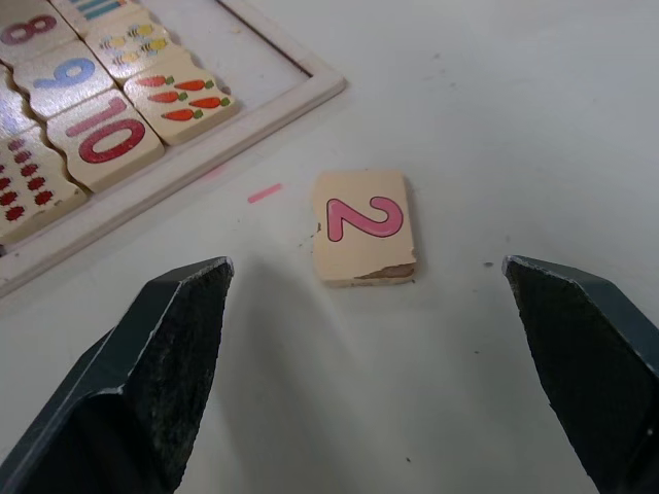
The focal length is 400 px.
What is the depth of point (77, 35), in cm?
15.8
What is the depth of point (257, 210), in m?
0.122
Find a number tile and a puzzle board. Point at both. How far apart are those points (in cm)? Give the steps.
Number tile: pixel (362, 241), depth ≈ 11.0 cm
Puzzle board: pixel (278, 81), depth ≈ 14.6 cm
Gap across the image ≈ 6.5 cm
Depth gap = 14.6 − 11.0 = 3.6 cm
Distance = √(gap across the image² + depth gap²) = √(6.5² + 3.6²) = 7.4 cm
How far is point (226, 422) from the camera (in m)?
0.092
